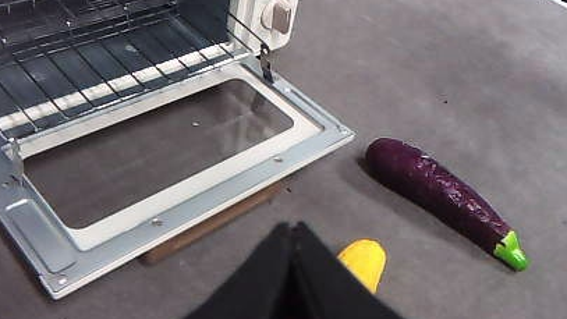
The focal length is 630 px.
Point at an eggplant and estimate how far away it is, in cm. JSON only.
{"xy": [399, 165], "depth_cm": 57.8}
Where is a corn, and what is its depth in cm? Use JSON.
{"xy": [361, 255], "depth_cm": 47.8}
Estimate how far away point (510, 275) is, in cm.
54.6
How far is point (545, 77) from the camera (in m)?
0.802
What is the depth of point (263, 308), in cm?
9.3
